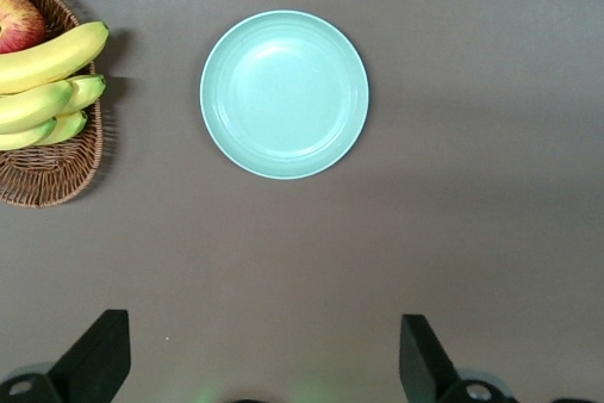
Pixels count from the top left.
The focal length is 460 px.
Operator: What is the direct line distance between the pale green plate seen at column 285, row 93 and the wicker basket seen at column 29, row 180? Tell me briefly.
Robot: I get 35.2 cm.
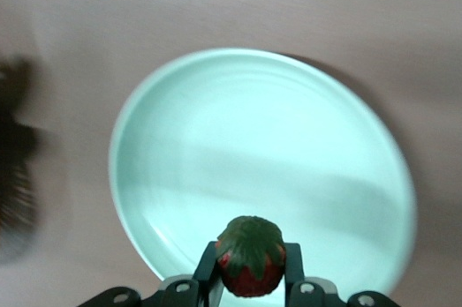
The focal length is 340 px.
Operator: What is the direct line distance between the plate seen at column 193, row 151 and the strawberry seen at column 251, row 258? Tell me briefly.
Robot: I get 12.3 cm.
